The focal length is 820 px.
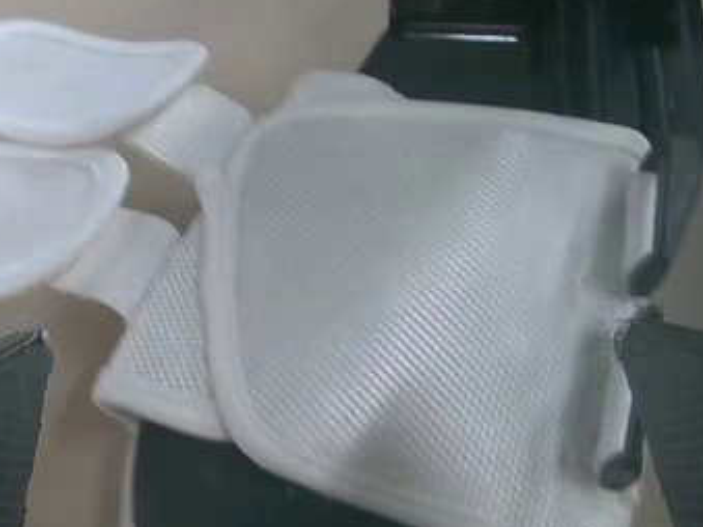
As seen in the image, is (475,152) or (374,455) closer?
(374,455)

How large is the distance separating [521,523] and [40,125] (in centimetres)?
15.4

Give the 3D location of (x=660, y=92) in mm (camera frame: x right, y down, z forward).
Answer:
(68, -37, 189)

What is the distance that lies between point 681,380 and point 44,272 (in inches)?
5.30

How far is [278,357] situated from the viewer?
0.461 feet

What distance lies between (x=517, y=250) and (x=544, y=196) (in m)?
0.015

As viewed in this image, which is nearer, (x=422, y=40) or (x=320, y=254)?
(x=320, y=254)

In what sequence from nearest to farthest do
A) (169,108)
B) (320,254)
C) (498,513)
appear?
(498,513) < (320,254) < (169,108)

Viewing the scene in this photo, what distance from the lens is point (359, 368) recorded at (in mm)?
138

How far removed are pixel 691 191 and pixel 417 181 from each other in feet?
0.186

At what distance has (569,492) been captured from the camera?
13.1 centimetres

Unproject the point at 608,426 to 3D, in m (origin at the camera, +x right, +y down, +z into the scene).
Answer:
(0.042, 0.027, 0.137)

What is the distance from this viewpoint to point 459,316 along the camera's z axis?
14.6 centimetres

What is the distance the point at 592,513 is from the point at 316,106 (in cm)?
10.1

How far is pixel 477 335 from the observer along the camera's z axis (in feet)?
0.474

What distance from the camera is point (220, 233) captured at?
0.159 m

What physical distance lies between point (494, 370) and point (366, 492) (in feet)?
0.104

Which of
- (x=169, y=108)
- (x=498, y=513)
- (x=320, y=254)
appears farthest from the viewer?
(x=169, y=108)

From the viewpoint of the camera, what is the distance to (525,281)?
153 mm

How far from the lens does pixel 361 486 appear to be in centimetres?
12.7

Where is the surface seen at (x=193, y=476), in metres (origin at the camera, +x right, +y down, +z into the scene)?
(-0.027, 0.037, 0.136)

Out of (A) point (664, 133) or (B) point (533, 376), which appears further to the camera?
(A) point (664, 133)

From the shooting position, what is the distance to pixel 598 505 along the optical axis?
5.14 inches
